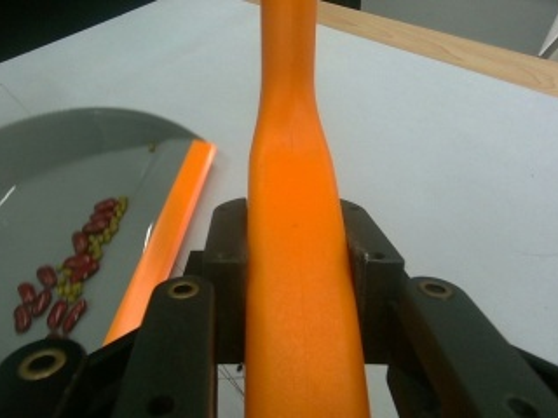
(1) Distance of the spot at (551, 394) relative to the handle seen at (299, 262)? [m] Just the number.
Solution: 0.046
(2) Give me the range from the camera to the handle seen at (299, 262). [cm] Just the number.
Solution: 8.3
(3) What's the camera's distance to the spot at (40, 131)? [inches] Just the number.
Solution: 10.4
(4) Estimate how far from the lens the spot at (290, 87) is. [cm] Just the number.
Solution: 11.7
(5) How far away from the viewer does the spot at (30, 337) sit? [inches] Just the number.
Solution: 7.4
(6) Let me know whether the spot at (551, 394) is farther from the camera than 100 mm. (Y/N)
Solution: N.
